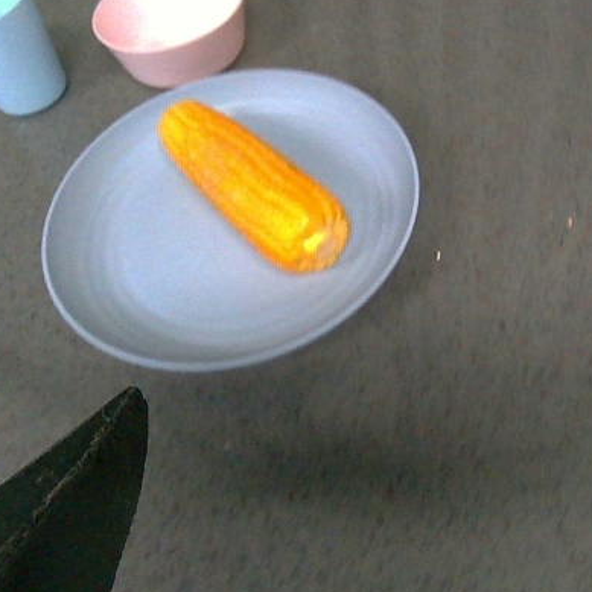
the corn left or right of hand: left
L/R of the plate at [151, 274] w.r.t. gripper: left
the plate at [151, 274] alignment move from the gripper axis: 0.123 m to the left / 0.114 m down
